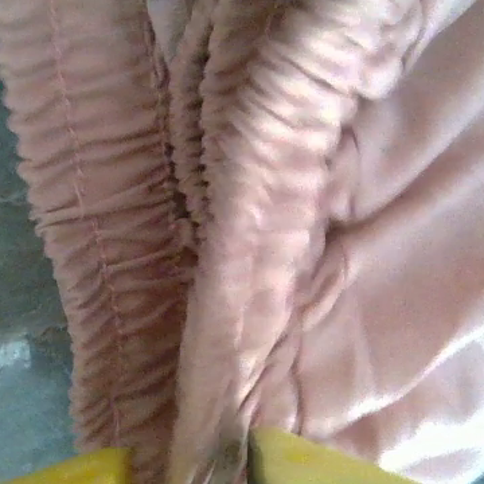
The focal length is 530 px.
The planar move that aligns the end effector with the pink cloth @ (360, 174) is 0.042 m to the right and 0.036 m up.
The remaining forward travel before the fingers are even with the pink cloth @ (360, 174) is 0.055 m.
